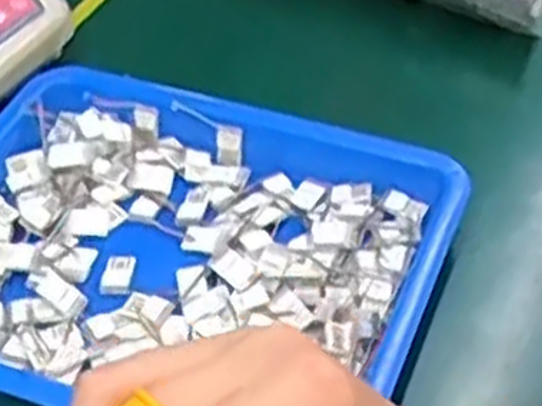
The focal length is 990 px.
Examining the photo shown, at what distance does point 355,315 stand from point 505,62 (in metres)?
0.21

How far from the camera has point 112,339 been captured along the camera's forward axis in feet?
1.26

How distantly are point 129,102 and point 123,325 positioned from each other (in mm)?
121

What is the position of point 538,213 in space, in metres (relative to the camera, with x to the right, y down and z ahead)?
(0.119, 0.005, 0.438)

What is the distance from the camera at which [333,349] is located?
37.0 centimetres

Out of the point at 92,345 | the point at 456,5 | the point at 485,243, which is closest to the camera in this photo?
the point at 92,345

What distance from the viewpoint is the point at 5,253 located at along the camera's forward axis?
1.371ft

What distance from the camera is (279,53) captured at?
1.936 feet

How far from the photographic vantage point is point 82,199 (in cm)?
43.9

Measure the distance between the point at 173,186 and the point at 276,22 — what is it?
17.3 centimetres

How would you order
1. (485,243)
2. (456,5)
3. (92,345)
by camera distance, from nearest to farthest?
(92,345) → (485,243) → (456,5)

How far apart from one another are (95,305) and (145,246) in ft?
0.12

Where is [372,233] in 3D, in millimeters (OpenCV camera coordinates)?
(43, 13, 419)

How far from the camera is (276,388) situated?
22.4cm

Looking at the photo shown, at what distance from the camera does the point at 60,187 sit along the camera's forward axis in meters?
0.44

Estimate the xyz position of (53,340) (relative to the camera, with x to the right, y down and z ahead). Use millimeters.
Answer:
(-85, 54, 386)

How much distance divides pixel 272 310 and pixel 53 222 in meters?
0.11

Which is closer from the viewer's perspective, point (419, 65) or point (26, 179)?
point (26, 179)

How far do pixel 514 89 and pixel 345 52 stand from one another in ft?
0.33

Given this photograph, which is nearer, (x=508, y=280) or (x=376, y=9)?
(x=508, y=280)

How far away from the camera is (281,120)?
0.45 meters

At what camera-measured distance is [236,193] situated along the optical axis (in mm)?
443

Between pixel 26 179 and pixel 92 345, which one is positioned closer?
pixel 92 345
